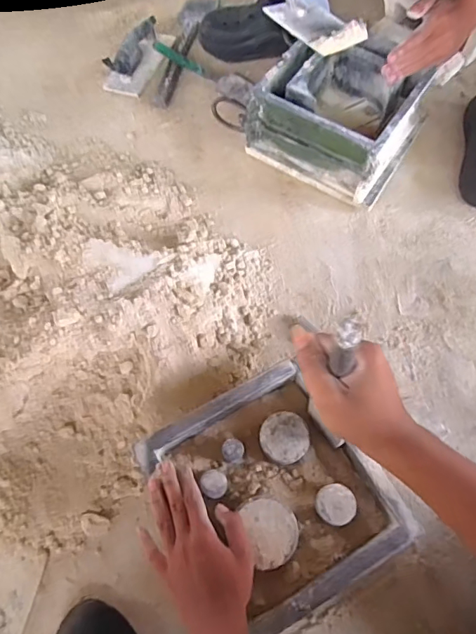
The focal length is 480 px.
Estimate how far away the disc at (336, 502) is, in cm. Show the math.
Edges: (336, 483), (336, 526)
Physical size ≈ 5.0 cm
Size in the image = 526 - 483 = 43 px
Distance from the camera = focal length · physical size / size in the image = 480 · 5.0 / 43 = 55.8 cm
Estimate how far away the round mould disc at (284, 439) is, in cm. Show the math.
Edges: (284, 411), (284, 466)
Physical size ≈ 6.6 cm
Size in the image = 466 - 411 = 55 px
Distance from the camera = focal length · physical size / size in the image = 480 · 6.6 / 55 = 57.6 cm
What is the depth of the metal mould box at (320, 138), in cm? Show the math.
Edges: (252, 91), (412, 142)
Physical size ≈ 28.6 cm
Size in the image = √((412 - 252)² + (142 - 91)²) = 168 px
Distance from the camera = focal length · physical size / size in the image = 480 · 28.6 / 168 = 81.7 cm
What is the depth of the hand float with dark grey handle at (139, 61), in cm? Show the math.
Edges: (164, 34), (109, 92)
Physical size ≈ 16.2 cm
Size in the image = √((164 - 109)² + (92 - 34)²) = 80 px
Distance from the camera = focal length · physical size / size in the image = 480 · 16.2 / 80 = 97.2 cm
